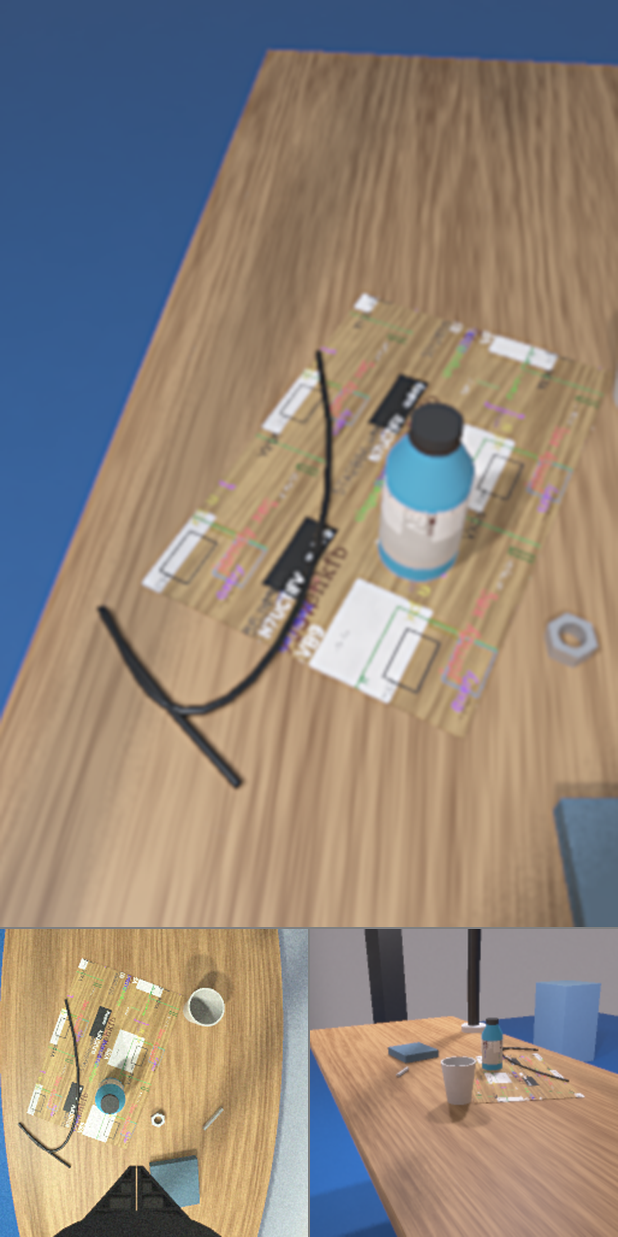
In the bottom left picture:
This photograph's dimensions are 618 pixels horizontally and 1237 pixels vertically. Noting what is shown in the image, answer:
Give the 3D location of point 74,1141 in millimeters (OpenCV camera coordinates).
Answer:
(-163, 123, 580)

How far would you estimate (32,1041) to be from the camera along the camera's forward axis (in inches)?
21.17

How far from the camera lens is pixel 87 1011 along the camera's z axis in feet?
1.776

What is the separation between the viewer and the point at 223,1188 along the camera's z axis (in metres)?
0.644

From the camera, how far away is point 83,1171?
1.947 feet

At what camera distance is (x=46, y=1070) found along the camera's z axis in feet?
1.800

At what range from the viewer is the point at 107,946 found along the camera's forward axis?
527 mm

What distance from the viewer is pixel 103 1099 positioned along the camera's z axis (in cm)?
45.0

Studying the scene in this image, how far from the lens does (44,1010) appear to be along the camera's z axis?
53.1 centimetres

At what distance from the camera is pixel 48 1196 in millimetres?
594

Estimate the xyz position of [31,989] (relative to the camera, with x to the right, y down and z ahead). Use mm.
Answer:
(-242, -182, 521)
